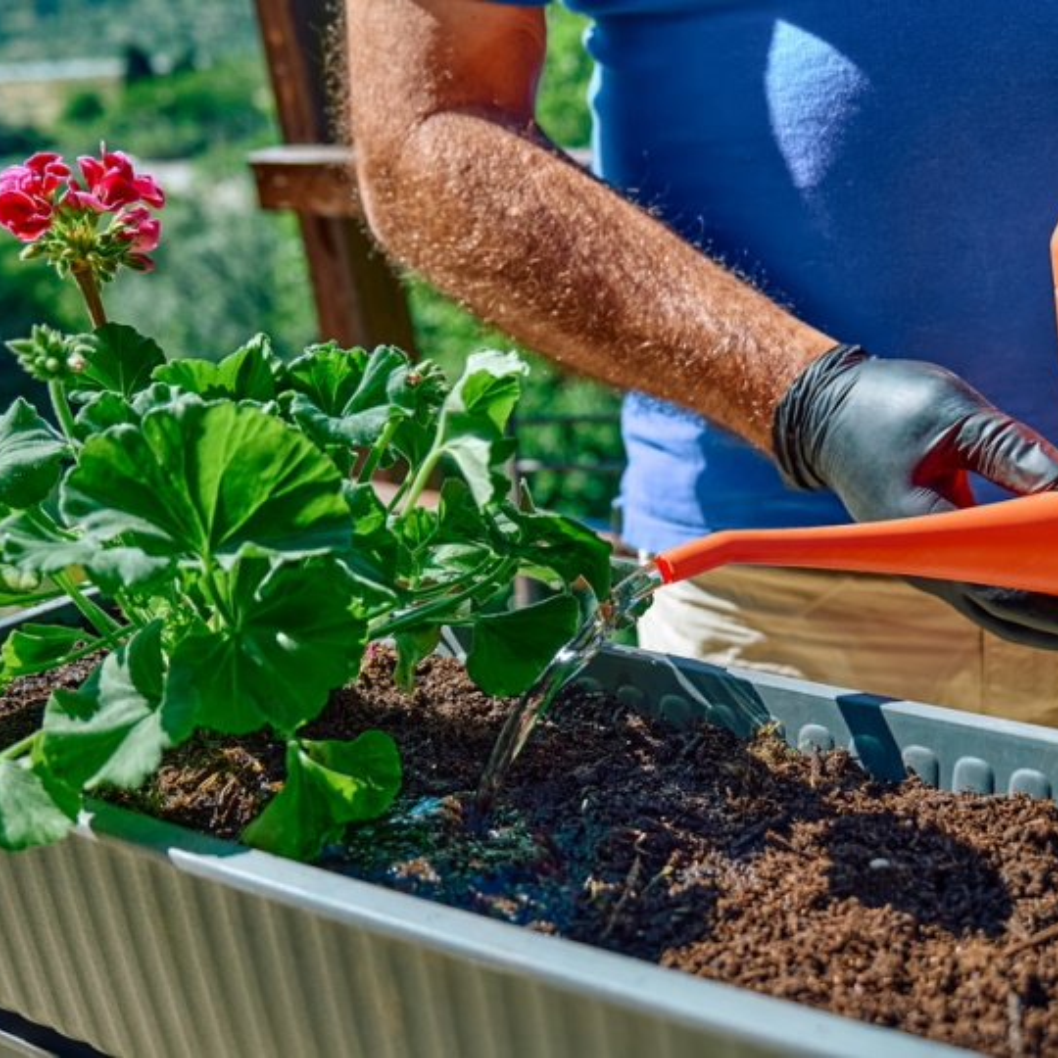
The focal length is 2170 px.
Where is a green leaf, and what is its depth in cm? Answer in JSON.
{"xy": [208, 484], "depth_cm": 86.8}
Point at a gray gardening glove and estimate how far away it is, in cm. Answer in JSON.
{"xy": [927, 471], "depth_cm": 104.6}
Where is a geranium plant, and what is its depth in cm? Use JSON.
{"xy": [191, 555], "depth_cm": 88.7}
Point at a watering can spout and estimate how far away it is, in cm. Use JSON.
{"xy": [955, 547], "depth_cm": 94.7}
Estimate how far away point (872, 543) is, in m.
0.940
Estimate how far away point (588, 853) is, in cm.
92.2
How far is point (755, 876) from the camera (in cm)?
90.3
